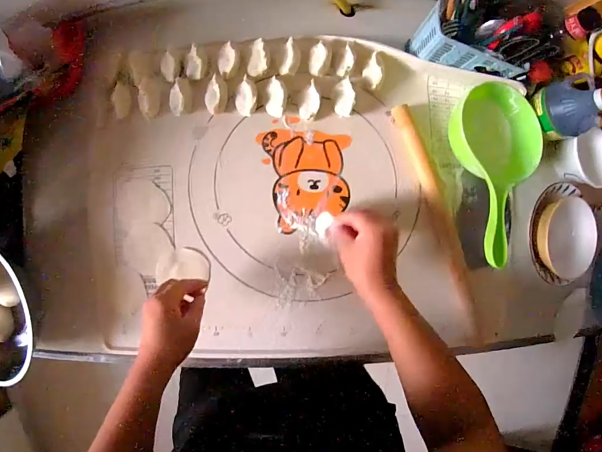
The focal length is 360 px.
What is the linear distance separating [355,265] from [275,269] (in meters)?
0.137

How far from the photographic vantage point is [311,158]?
511mm

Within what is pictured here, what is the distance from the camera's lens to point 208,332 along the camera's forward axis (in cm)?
51.1

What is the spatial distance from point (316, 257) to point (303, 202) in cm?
8.1

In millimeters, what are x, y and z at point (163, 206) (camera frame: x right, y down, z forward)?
(-203, -33, 500)

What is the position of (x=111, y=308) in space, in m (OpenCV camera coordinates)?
(-0.305, 0.126, 0.500)

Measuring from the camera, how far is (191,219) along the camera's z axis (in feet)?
1.650

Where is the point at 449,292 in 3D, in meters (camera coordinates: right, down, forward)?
(0.231, 0.097, 0.510)

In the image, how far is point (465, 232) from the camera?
52.3cm

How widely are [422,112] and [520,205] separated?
231mm

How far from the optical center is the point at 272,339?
514 mm

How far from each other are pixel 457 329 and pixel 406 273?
0.423ft

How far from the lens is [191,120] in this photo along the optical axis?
1.608 ft

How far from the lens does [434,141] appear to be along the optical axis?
0.512 meters

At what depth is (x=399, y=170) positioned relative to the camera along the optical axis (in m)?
0.513

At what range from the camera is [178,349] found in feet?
1.181
